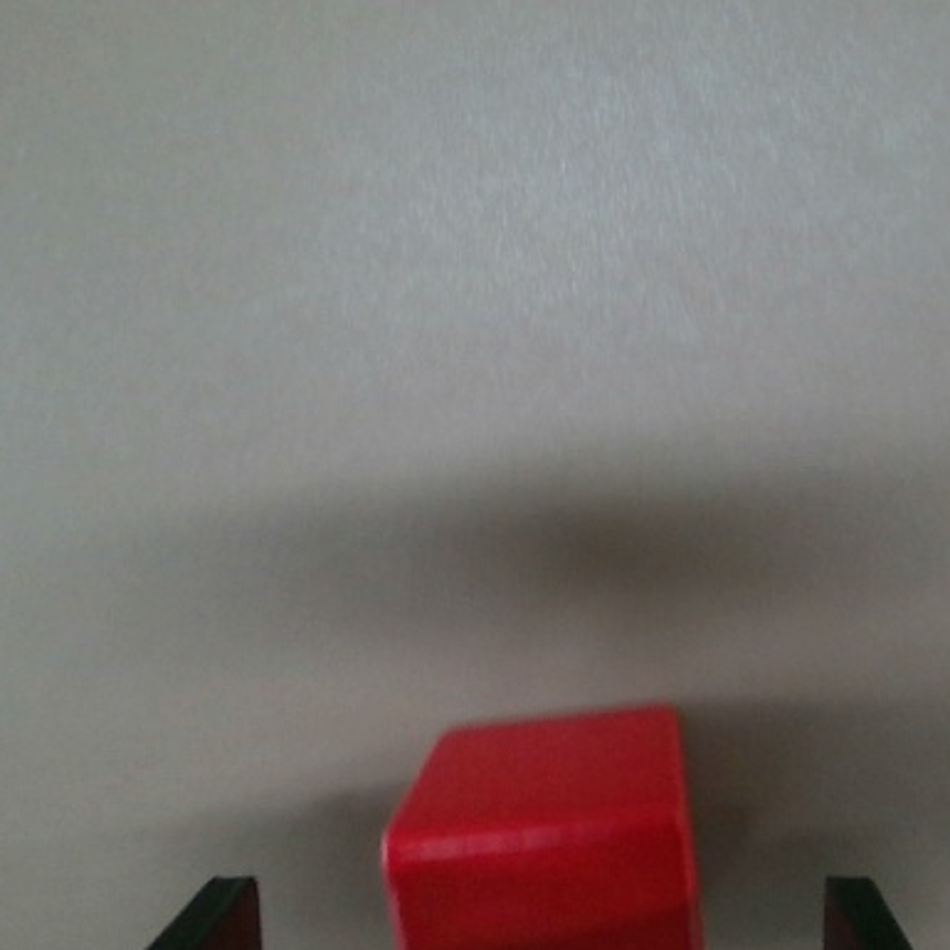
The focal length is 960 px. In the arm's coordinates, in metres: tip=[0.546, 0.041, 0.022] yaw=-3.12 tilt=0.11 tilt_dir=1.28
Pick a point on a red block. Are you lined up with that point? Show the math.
Red block: at (549, 924)
Going straight down, the gripper lands at: (545, 900)
Error right in the image: about 0.002 m
Error up in the image: about 0.003 m
Image right, in the arm's axes = (cos(yaw), sin(yaw)) = (cos(-3.12), sin(-3.12)) = (-1.000, -0.022)
Image up, in the arm's axes = (-sin(yaw), cos(yaw)) = (0.022, -1.000)
Move = error right * image right + error up * image up = 0.002 * (-1.000, -0.022) + 0.003 * (0.022, -1.000) = (-0.002, -0.003) m
Goal = tip + move = (0.546, 0.041) + (-0.002, -0.003) = (0.544, 0.038) m
Distance to move = sqrt((-0.002)^2 + (-0.003)^2) = 0.004 m
Lined up (within 0.02 m)? 0.004 < 0.02, so yes
